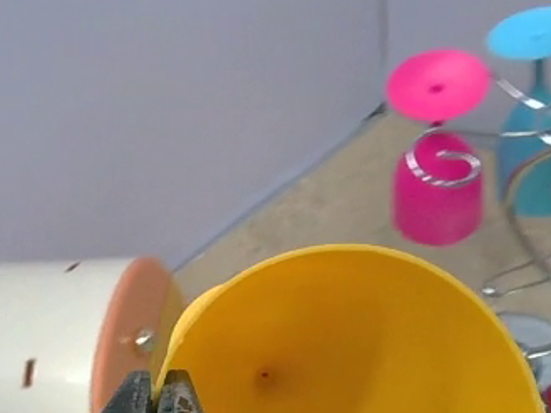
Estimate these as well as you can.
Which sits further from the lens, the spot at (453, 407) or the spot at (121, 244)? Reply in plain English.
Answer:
I'd go with the spot at (121, 244).
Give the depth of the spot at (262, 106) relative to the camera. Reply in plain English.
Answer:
It's 91.7 centimeters away.
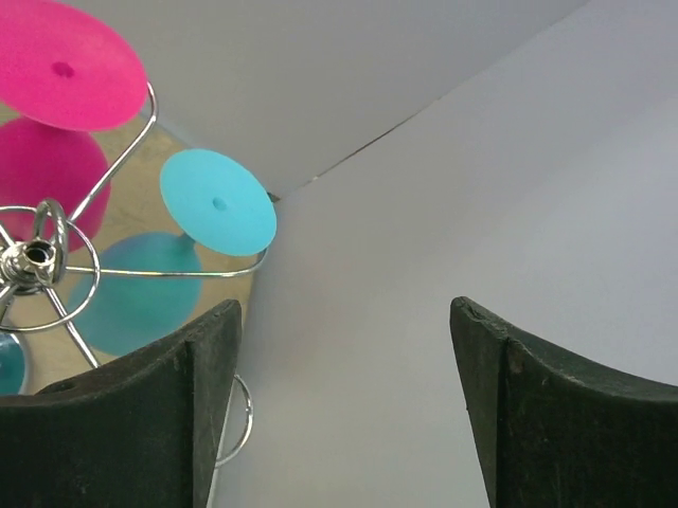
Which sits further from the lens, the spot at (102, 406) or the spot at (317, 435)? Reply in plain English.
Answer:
I'd go with the spot at (317, 435).
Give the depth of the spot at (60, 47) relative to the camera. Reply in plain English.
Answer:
It's 20.6 centimeters away.
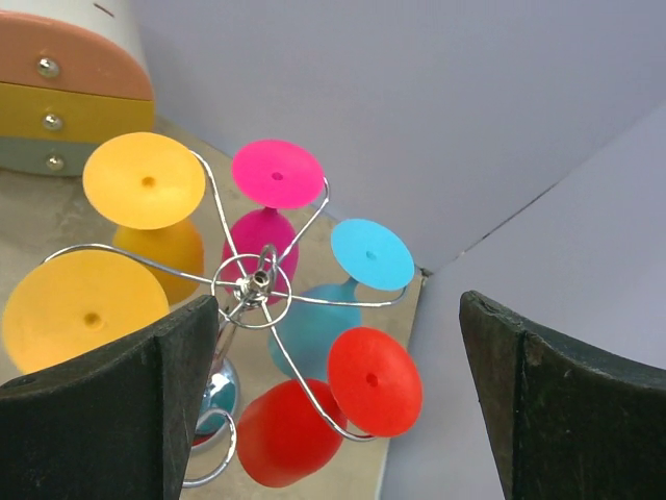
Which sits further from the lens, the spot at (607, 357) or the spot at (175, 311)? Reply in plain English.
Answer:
I'd go with the spot at (175, 311).
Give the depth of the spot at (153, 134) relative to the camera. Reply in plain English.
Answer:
It's 28.6 centimeters away.
